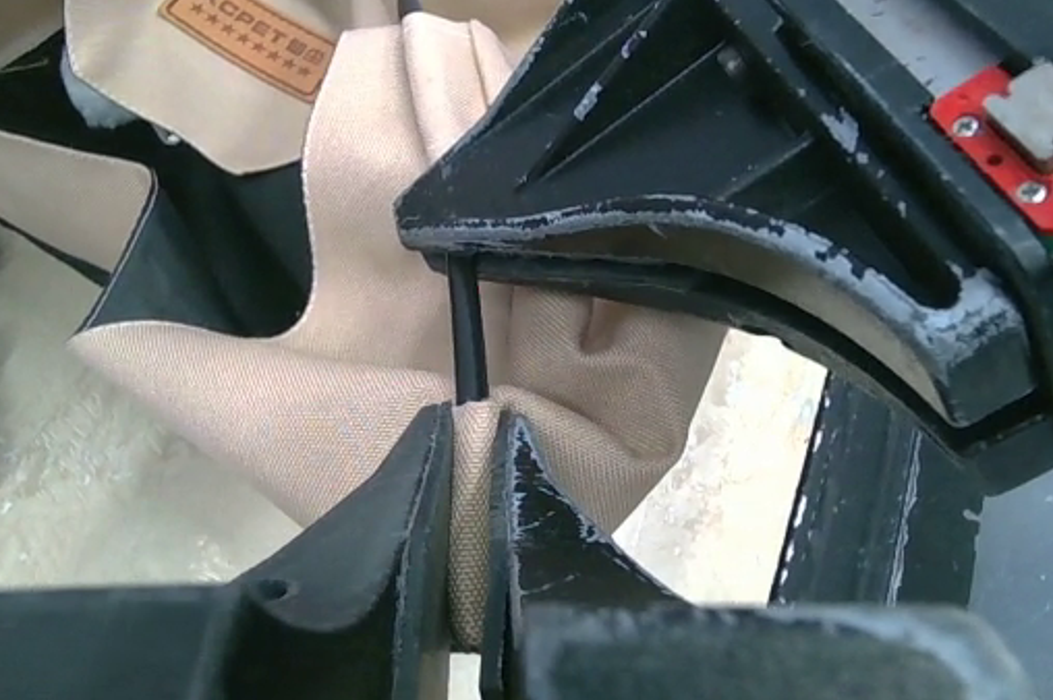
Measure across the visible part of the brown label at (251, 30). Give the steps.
Real size ≈ 1.9 cm
Opposite edges: (233, 60), (265, 7)
Size in the image = √((265 - 233)² + (60 - 7)²) = 62 px
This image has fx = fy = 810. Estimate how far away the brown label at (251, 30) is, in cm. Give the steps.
Depth = focal length · real size / size in the image = 810 · 1.9 / 62 = 24.8 cm
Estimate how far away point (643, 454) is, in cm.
15.3
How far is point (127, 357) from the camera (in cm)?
17.8
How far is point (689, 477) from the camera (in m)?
0.424
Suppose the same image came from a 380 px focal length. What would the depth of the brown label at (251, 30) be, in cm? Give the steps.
Depth = focal length · real size / size in the image = 380 · 1.9 / 62 = 11.6 cm
